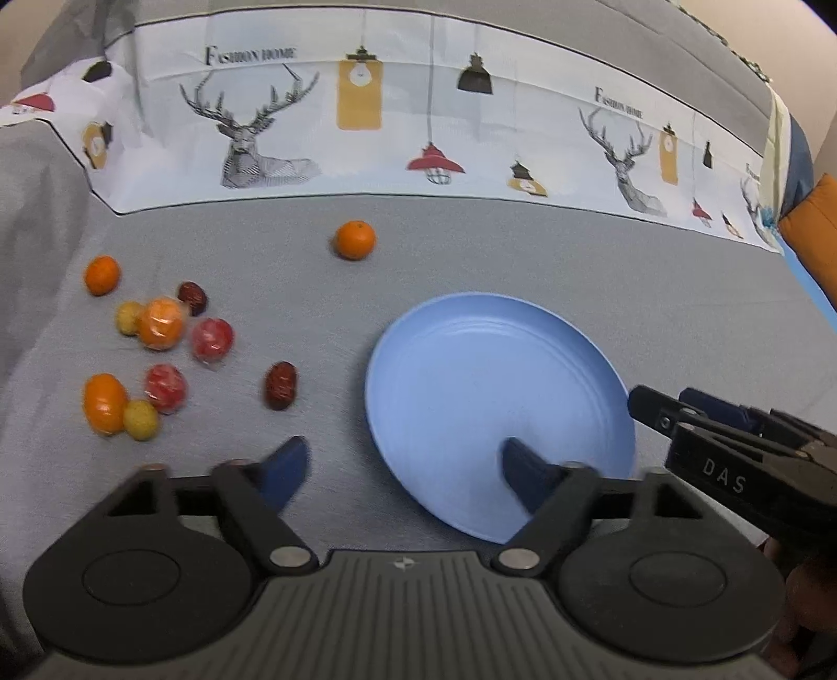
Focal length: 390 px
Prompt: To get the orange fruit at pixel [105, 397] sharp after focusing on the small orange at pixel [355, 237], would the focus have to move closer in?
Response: Yes.

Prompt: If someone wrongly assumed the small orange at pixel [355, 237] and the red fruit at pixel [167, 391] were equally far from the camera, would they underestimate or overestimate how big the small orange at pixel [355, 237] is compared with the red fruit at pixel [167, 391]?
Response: Underestimate.

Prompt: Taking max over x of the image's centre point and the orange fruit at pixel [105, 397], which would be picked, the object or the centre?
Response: The centre.

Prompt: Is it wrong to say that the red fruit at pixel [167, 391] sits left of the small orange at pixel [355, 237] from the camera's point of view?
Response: No.

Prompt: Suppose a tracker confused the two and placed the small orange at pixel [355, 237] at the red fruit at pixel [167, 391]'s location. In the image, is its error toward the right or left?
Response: Left.

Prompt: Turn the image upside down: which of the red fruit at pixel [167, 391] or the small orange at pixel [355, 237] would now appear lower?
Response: The small orange.

